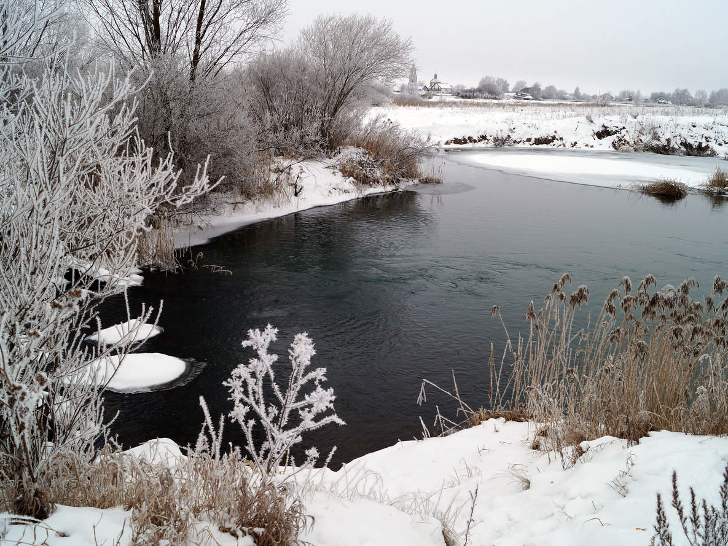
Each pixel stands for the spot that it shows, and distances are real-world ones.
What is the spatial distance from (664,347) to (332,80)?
16.9 m

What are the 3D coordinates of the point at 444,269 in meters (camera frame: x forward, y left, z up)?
(9.84, -1.50, 0.06)

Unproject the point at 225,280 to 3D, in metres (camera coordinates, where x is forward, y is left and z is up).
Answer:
(9.03, 2.31, -0.12)

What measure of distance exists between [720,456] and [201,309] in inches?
258

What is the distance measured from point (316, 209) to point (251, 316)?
26.7 ft

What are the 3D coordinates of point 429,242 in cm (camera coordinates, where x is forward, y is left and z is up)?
(1170, -144, 66)

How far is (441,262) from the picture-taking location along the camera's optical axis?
33.7 feet

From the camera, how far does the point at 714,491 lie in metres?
2.63

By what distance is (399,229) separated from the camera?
1293cm

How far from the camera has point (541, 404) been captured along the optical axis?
420cm

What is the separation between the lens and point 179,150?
10468mm

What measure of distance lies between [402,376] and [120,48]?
11.0 metres

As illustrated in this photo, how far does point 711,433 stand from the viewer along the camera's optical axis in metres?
3.30

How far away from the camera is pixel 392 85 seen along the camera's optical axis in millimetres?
20189

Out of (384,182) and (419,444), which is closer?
(419,444)

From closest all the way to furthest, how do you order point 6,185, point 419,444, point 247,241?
point 6,185 < point 419,444 < point 247,241

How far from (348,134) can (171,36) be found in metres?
7.33

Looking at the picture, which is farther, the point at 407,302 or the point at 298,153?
the point at 298,153

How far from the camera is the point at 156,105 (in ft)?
32.7

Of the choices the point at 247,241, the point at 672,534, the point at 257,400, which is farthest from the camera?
the point at 247,241

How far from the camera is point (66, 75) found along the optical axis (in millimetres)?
2934

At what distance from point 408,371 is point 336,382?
34.0 inches
